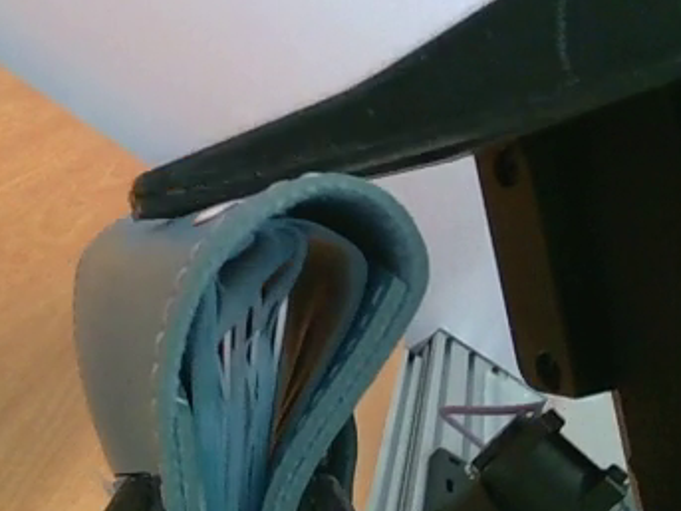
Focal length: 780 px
how far is the spot at pixel (116, 191) from the spot at pixel (223, 364) in real life
I need it in centimeters.
67.9
Let me know the depth of the spot at pixel (116, 191). I need it in centimeters.
73.1
Measure how far the spot at pixel (66, 150) and the spot at pixel (98, 215) are from each other. I need it in centimeters.
10.1
Is the camera more than 100 cm away from the spot at pixel (66, 150)? Yes or no?
No
camera-to-spot at pixel (98, 215) minus camera-to-spot at pixel (223, 364) in centimeters?
59.5
